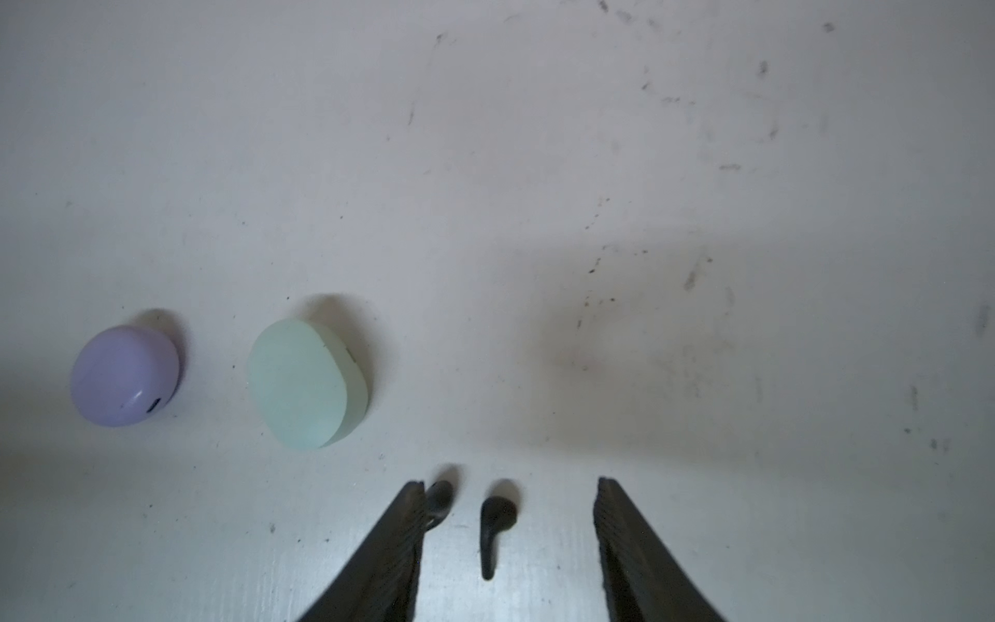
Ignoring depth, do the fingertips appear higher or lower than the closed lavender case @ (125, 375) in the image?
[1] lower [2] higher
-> 1
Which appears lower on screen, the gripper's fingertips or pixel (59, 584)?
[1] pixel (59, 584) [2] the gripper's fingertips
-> 1
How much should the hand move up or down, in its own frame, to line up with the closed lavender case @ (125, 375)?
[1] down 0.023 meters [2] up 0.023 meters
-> 1
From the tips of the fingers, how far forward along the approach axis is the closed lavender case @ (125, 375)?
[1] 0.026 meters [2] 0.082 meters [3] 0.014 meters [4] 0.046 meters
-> 2
